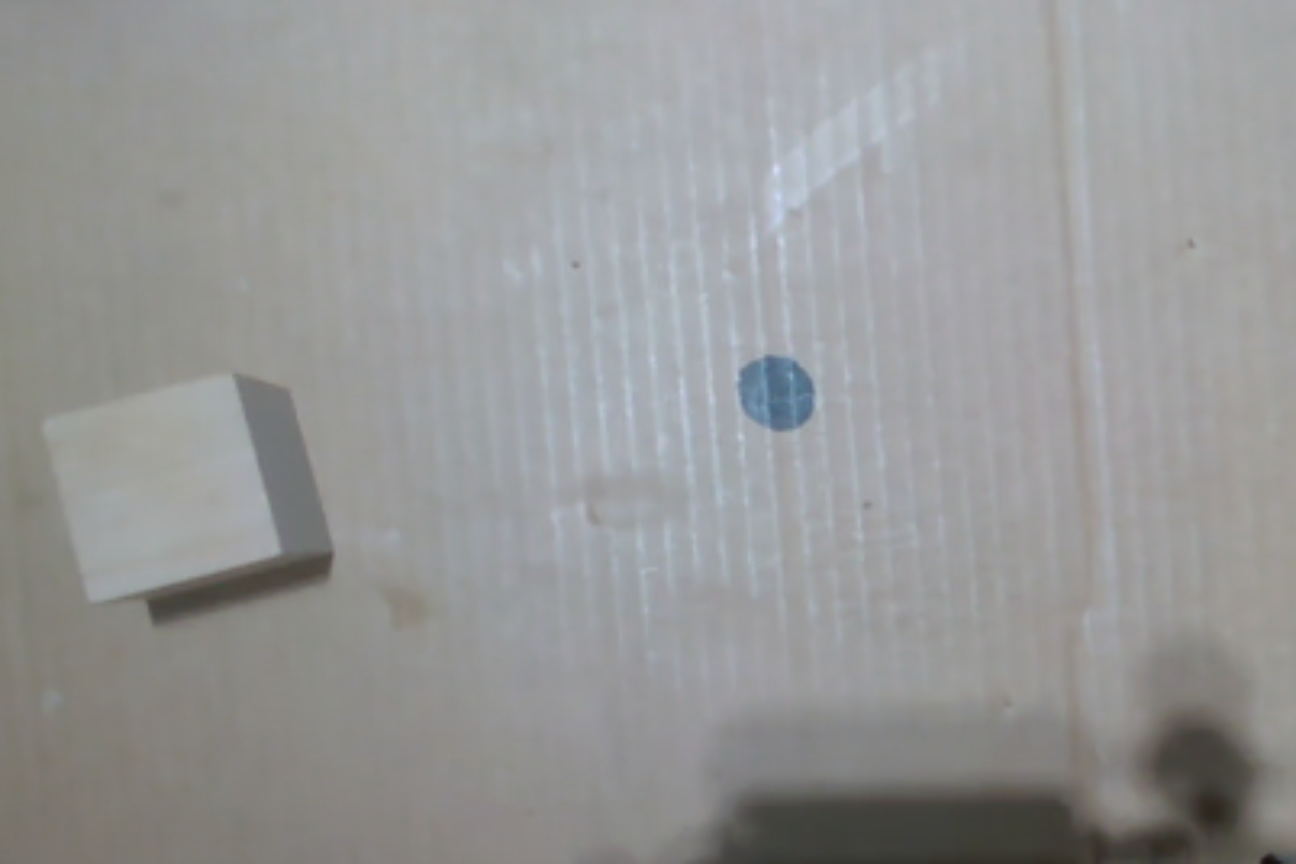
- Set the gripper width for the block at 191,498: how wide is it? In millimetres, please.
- 62 mm
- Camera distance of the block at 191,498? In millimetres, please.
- 368 mm
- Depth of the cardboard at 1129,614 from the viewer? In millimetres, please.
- 417 mm
